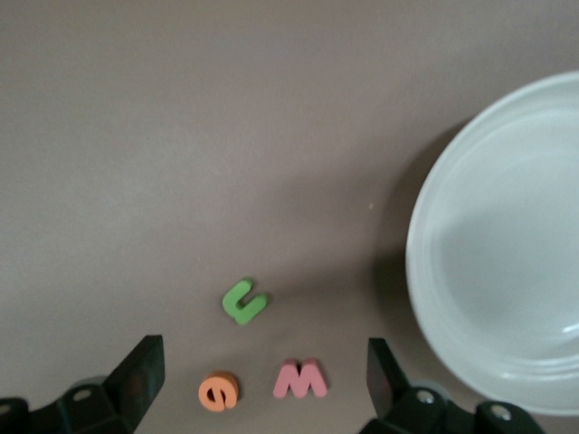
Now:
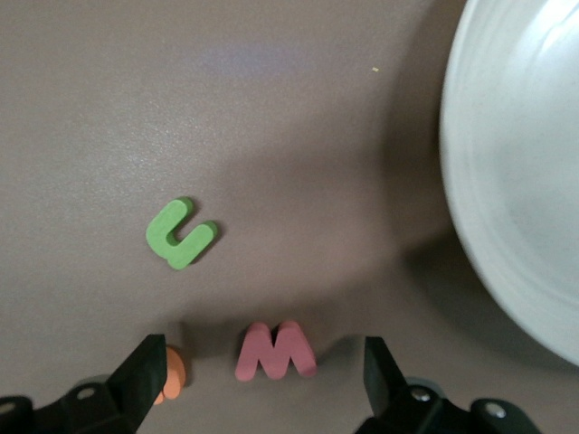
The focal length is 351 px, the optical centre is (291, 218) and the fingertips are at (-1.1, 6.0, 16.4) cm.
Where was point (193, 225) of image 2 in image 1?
[252, 296]
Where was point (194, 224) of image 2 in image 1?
[254, 295]
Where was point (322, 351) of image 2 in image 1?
[331, 380]
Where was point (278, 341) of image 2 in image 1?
[302, 371]
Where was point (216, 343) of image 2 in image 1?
[261, 372]
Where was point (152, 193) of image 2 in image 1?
[227, 274]
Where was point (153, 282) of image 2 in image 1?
[224, 333]
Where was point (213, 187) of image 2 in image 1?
[266, 272]
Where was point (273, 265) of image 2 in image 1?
[302, 323]
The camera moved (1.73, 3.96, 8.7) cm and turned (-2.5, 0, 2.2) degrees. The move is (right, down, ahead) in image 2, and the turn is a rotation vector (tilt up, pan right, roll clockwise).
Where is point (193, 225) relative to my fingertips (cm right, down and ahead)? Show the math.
In image 1: (252, 296)
Lens distortion: small
Corrected for the turn = (252, 296) rotated by (2.5, 0, -2.2) degrees = (255, 281)
Disparity in x = 255 - 193 = 62 px
Pixels from centre = 255 - 291 = -36 px
Depth = (focal length * move right - pixels from centre * move ahead) / disparity = (351 * 1.73 - (-36) * 8.7) / 62 = (607.23 - (-313.2)) / 62 = 920.43 / 62 = 14.8 cm
Right of the camera = (x - centre x) * depth / focal length = (193 - 291) * 14.8 / 351 = -4.1 cm
Down from the camera = (y - centre y) * depth / focal length = (225 - 218) * 14.8 / 351 = 0.3 cm
Offset = (right, down, depth) - fingertips = (-4.1, 0.3, 14.8) - (-1.1, 6.0, 16.4) = (-3.0, -5.7, -1.6) cm
Would the fingertips close on that exact spot? no
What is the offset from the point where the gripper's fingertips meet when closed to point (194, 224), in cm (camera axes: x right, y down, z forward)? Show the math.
In image 1: (254, 295)
Lens distortion: small
Corrected for the turn = (254, 295) rotated by (2.5, 0, -2.2) degrees = (257, 280)
Disparity in x = 257 - 194 = 63 px
Pixels from centre = 257 - 291 = -34 px
Depth = (focal length * move right - pixels from centre * move ahead) / disparity = (351 * 1.73 - (-34) * 8.7) / 63 = (607.23 - (-295.8)) / 63 = 903.03 / 63 = 14.3 cm
Right of the camera = (x - centre x) * depth / focal length = (194 - 291) * 14.3 / 351 = -4.0 cm
Down from the camera = (y - centre y) * depth / focal length = (224 - 218) * 14.3 / 351 = 0.2 cm
Offset = (right, down, depth) - fingertips = (-4.0, 0.2, 14.3) - (-1.1, 6.0, 16.4) = (-2.9, -5.8, -2.1) cm
Would the fingertips close on that exact spot? no
